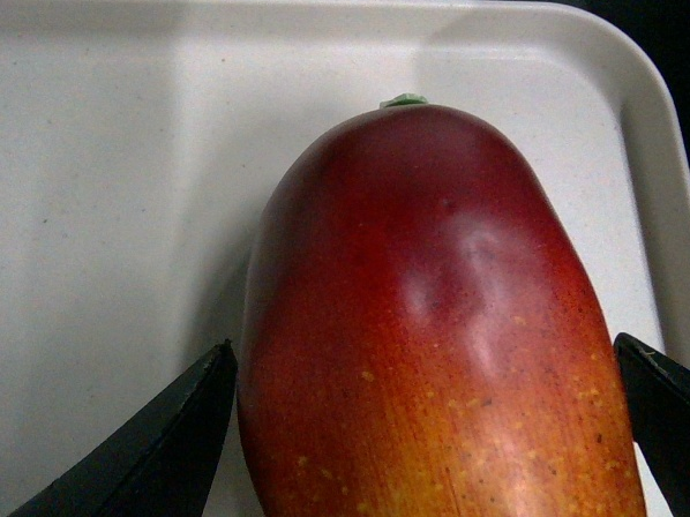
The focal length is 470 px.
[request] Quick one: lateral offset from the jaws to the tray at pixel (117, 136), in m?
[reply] 0.078 m to the left
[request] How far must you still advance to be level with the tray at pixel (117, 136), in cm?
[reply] 4.5 cm
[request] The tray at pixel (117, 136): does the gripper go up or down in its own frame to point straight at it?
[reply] up
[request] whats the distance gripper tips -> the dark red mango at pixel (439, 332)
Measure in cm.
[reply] 3.7 cm
